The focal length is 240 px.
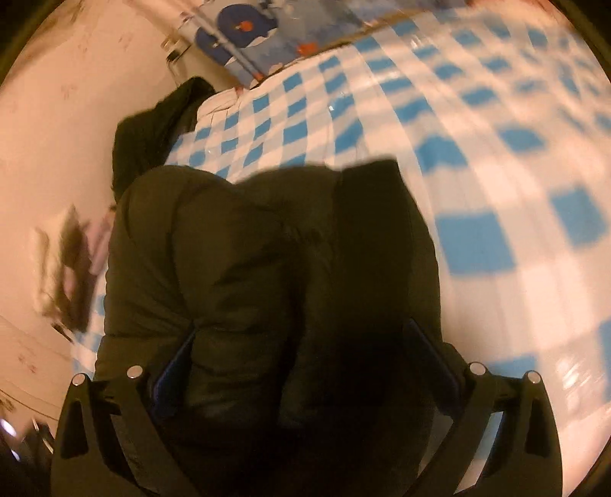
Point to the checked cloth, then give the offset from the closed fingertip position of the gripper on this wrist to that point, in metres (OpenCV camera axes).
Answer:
[477,153], offset (0.161, -0.134, 0.035)

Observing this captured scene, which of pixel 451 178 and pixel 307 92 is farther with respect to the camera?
pixel 307 92

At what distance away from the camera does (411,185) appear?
0.192 meters

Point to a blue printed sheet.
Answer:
(267,34)

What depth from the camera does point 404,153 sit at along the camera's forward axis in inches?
8.49

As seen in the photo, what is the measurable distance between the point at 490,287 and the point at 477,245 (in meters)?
0.032

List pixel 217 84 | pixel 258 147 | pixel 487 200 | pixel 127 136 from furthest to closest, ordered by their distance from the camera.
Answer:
pixel 217 84 > pixel 127 136 > pixel 258 147 > pixel 487 200

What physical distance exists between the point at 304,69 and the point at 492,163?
0.560 meters

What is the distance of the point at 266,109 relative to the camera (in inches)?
21.10

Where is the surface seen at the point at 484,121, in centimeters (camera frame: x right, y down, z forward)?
(19.9, -15.1, 17.4)

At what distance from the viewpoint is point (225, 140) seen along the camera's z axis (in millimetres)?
582

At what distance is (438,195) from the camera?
16.9cm

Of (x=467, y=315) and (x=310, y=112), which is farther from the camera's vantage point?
(x=310, y=112)

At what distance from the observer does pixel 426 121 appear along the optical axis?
0.728ft

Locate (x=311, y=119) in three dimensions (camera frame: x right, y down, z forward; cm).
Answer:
(0.8, -26.5, 40.4)

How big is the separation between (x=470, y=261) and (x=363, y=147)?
0.193 meters

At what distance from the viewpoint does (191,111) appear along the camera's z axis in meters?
0.678

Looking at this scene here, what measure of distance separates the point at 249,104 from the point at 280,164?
35.7 cm

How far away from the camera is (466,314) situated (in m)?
0.119
